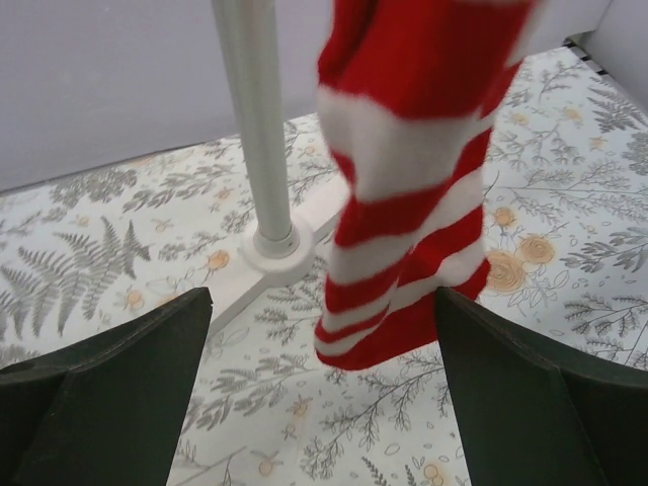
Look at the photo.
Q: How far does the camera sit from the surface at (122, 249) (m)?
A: It's roughly 0.341 metres from the lens.
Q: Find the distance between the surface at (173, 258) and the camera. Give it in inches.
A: Roughly 13.2 inches.
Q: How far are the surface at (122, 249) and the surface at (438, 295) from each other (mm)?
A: Looks like 293 millimetres.
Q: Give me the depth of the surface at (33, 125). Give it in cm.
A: 35.4 centimetres.
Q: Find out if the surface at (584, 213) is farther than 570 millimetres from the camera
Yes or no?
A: No
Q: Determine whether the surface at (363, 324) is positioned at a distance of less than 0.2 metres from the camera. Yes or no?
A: Yes
